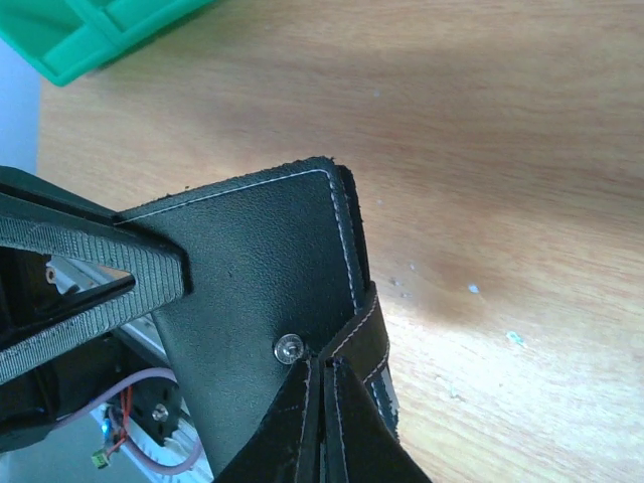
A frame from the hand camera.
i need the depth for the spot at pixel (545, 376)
182 mm.
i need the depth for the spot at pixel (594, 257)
168 mm.
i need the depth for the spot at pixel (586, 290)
171 mm.
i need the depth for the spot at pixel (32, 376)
307 mm.
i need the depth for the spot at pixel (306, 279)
116 mm.
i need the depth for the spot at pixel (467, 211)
198 mm.
